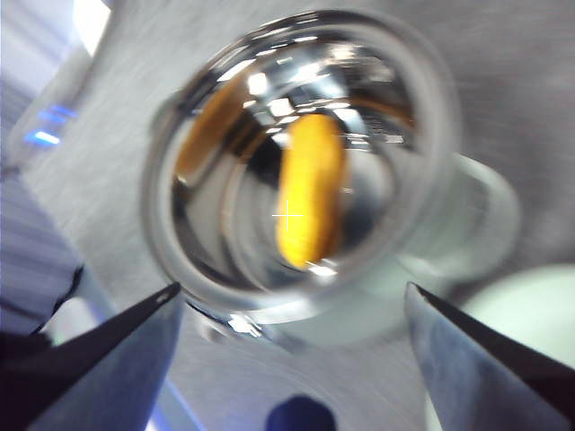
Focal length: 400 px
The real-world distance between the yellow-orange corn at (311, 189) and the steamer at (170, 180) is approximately 11.3 cm.
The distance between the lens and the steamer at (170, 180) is 32.4 cm.
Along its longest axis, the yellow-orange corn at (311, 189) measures 12.9 cm.
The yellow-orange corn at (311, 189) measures 5.0 cm across.
